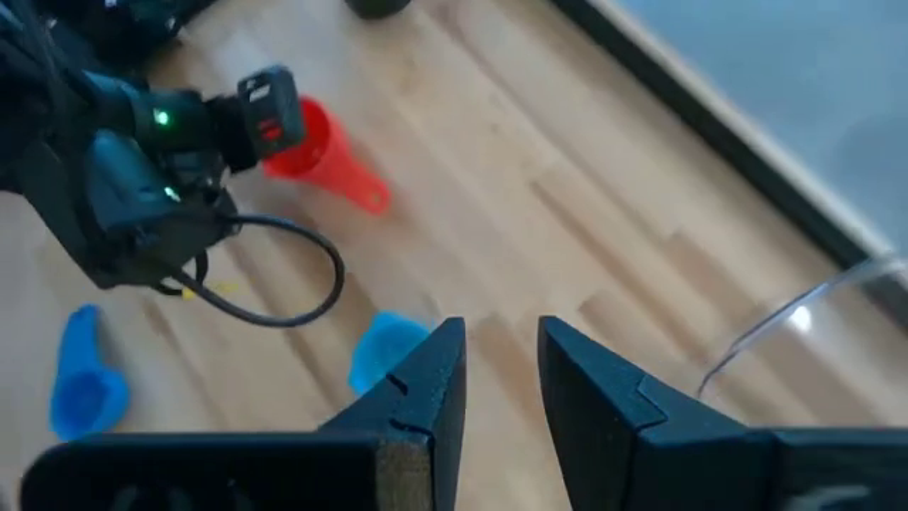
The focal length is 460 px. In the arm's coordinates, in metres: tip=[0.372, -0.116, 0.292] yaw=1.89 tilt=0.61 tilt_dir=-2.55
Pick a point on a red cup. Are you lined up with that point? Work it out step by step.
Red cup: pixel (319, 163)
Going straight down, the gripper lands at: (536, 354)
Gap right in the picture: about -0.189 m
Gap up in the picture: about 0.169 m
Picture right, in the arm's axes = (cos(yaw), sin(yaw)) = (cos(1.89), sin(1.89)) = (-0.314, 0.949)
Picture up, in the arm's axes = (-sin(yaw), cos(yaw)) = (-0.949, -0.314)
Move = gap right * picture right + gap up * picture up = -0.189 * (-0.314, 0.949) + 0.169 * (-0.949, -0.314) = (-0.101, -0.232) m
New position = tip + move = (0.372, -0.116) + (-0.101, -0.232) = (0.271, -0.348) m
Length of the move = sqrt((-0.101)^2 + (-0.232)^2) = 0.253 m
Lined up (within 0.02 m)? 0.253 >= 0.02, so no
